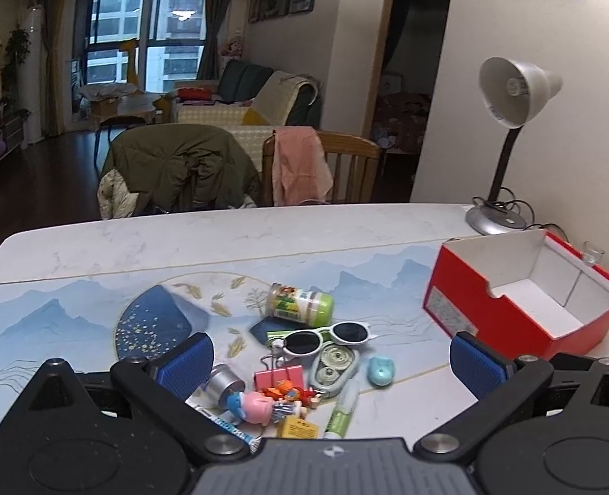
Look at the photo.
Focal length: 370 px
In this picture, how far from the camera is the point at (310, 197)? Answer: The point at (310, 197) appears at a camera distance of 136.1 cm.
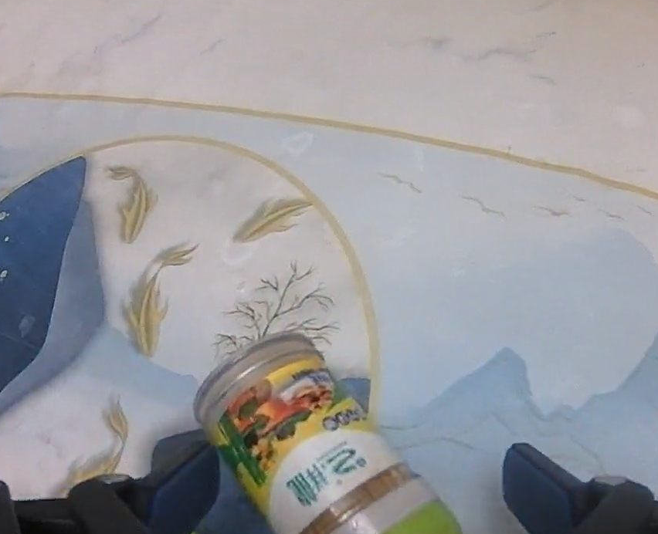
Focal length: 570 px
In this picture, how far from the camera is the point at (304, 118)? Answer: The point at (304, 118) appears at a camera distance of 26.9 cm.
